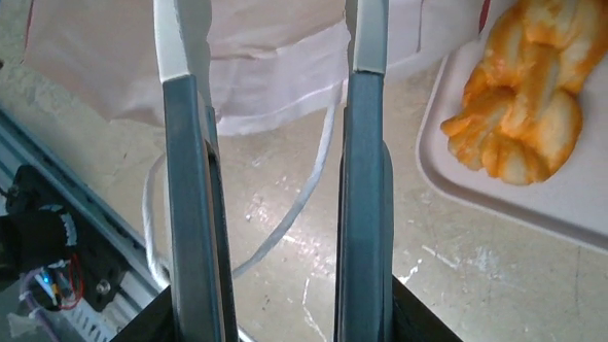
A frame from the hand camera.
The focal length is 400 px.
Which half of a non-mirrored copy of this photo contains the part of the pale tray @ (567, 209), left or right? right
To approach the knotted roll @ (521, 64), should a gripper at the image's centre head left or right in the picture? right
